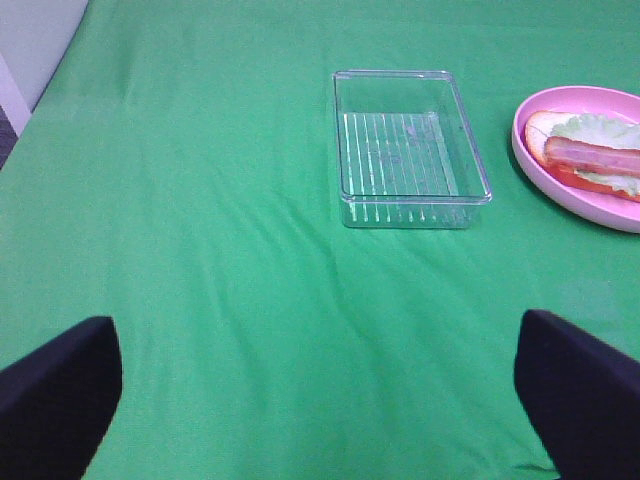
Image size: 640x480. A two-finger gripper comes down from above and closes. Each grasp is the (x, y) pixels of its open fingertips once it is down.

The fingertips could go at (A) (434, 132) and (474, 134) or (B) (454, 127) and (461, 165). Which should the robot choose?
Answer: A

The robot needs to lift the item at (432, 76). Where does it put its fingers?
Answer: [[433, 152], [481, 139]]

